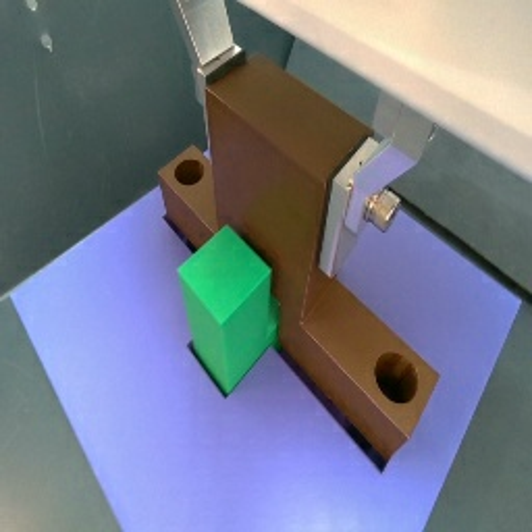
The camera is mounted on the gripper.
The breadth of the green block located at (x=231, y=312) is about 61mm.
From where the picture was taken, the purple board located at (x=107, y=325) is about 190mm away.
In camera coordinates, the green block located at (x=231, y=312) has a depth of 136mm.
